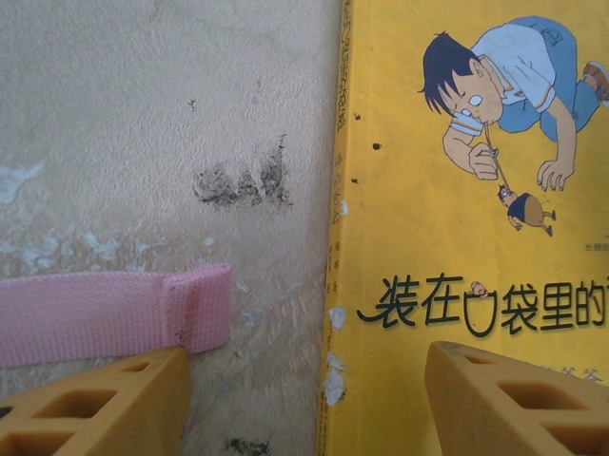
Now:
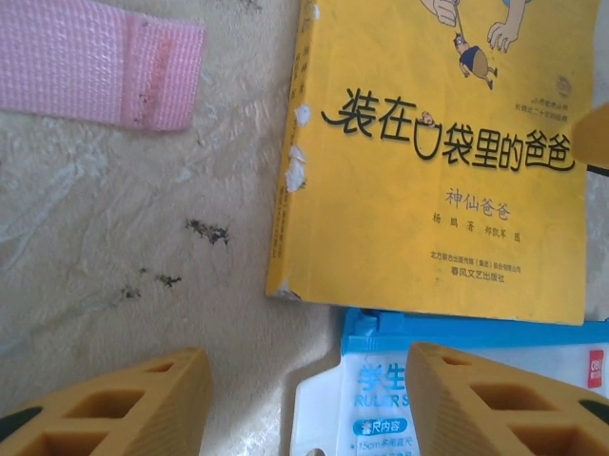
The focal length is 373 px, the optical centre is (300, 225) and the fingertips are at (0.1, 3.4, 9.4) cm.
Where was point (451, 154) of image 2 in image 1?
[512, 323]
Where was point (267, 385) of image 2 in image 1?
out of view
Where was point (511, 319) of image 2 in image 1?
out of view
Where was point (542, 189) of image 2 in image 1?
out of view
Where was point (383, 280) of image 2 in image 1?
out of view
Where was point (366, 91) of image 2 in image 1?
[404, 276]
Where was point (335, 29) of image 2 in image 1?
[365, 220]
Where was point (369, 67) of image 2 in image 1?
[405, 250]
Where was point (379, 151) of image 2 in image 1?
[425, 339]
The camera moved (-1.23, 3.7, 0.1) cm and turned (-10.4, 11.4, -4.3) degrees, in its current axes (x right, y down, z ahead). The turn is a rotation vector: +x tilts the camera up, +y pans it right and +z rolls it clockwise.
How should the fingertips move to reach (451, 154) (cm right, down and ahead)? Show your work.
Same point in image 1: (512, 323)
Lens distortion: small
With the camera's turn undone = (512, 323) rotated by (10.4, -11.4, 4.3) degrees = (413, 259)
Parallax in y = 259 - 154 = 105 px
Pixels from centre = 259 - 225 = 34 px
Depth = (focal length · move down - pixels from centre · move ahead) / parallax = (373 · 3.7 - 34 · 0.1) / 105 = (1380.1 - 3.4) / 105 = 1376.7 / 105 = 13.1 cm
Right of the camera = (x - centre x) · depth / focal length = (451 - 300) · 13.1 / 373 = 5.3 cm
Down from the camera = (y - centre y) · depth / focal length = (154 - 225) · 13.1 / 373 = -2.5 cm
From the fingertips = (right, down, depth) - fingertips = (5.3, -2.5, 13.1) - (0.1, 3.4, 9.4) = (5.2, -5.9, 3.7) cm
Is that point where the fingertips would close? no
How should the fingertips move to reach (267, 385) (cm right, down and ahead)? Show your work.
Same point in image 1: out of view, so can't triangulate
Depth ≈ 10.4 cm
Right of the camera = (x - centre x) · depth / focal length = (267 - 300) · 10.4 / 373 = -0.9 cm
Down from the camera = (y - centre y) · depth / focal length = (385 - 225) · 10.4 / 373 = 4.5 cm
From the fingertips = (right, down, depth) - fingertips = (-0.9, 4.5, 10.4) - (0.1, 3.4, 9.4) = (-1.0, 1.1, 1.0) cm
Is that point where the fingertips would close? maybe
